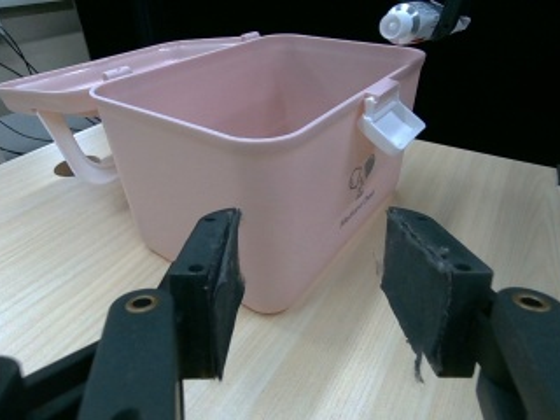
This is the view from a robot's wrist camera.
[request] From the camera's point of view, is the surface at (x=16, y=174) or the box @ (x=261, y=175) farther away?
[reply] The surface at (x=16, y=174) is farther.
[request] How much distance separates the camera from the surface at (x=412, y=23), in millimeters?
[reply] Approximately 221 mm.
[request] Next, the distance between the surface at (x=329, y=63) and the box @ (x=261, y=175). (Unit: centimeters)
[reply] About 22.1 cm.
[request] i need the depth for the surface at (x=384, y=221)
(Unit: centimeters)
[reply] Around 33.6 cm.
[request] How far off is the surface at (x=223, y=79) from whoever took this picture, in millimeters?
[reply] About 337 mm from the camera.
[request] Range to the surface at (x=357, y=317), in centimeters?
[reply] Around 24.9 cm.
